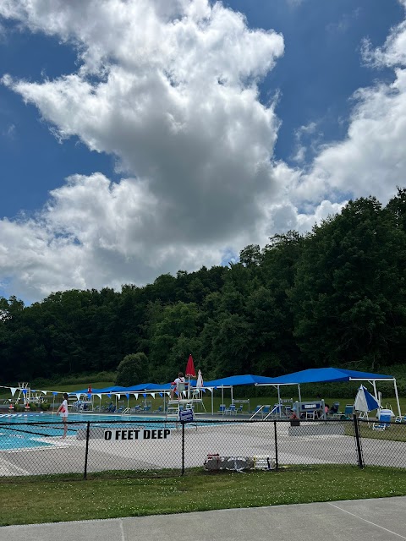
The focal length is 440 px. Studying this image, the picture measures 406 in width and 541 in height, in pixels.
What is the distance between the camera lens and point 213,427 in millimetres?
22062

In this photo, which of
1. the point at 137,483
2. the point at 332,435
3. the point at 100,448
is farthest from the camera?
the point at 332,435

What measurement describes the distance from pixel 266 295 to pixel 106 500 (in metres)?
42.6

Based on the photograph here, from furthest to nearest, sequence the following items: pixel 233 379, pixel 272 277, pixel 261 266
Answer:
pixel 261 266, pixel 272 277, pixel 233 379

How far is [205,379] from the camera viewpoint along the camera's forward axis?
176 ft

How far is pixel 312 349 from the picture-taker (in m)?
43.6

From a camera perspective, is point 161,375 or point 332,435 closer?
point 332,435

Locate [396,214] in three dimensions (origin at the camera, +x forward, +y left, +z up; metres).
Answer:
(52.41, -22.93, 6.67)

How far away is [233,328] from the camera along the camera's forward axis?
46094 millimetres

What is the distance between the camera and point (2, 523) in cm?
549

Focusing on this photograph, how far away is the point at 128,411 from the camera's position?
38.9 m

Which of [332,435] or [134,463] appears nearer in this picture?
[134,463]

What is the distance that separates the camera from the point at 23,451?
13.2 metres

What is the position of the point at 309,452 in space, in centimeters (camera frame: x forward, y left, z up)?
(1191, -288, -491)

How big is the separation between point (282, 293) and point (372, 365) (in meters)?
16.4

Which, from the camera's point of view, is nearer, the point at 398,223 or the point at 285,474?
the point at 285,474

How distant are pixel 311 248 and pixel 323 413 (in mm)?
26891

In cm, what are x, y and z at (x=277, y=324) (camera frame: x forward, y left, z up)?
(4756, -797, -578)

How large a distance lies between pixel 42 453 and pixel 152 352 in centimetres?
6027

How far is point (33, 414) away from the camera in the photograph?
36.9 meters

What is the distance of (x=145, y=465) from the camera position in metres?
10.3

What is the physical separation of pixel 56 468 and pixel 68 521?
15.8ft

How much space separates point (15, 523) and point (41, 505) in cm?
108
